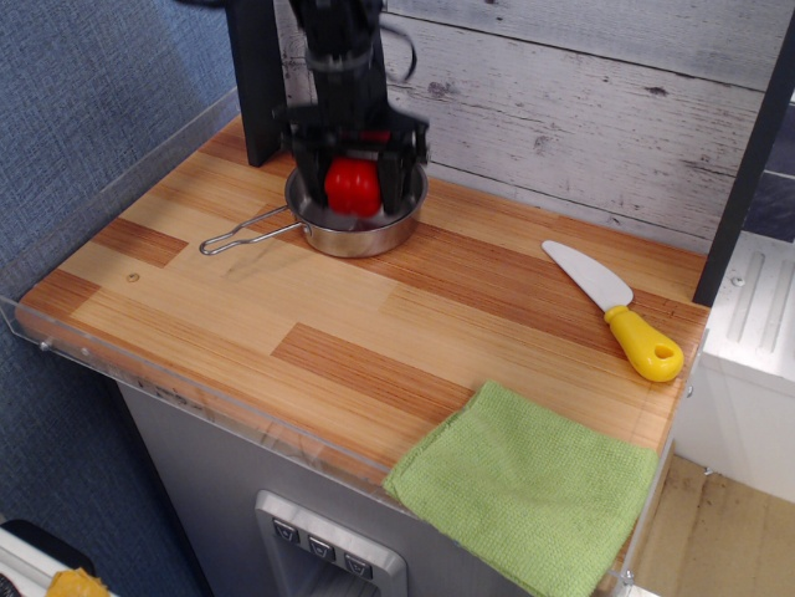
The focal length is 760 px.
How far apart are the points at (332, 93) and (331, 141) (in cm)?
4.4
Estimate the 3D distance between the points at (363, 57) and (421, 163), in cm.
7.5
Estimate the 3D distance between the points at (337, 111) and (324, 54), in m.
0.037
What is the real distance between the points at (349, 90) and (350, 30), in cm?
3.6
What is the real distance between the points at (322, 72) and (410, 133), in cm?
6.4
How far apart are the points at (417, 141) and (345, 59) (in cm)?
6.6
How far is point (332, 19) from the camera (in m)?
0.419
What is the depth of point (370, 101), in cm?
46.7
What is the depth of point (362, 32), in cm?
43.3
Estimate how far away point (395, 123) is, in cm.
46.4
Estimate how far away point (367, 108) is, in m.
0.464
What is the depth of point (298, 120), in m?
0.478
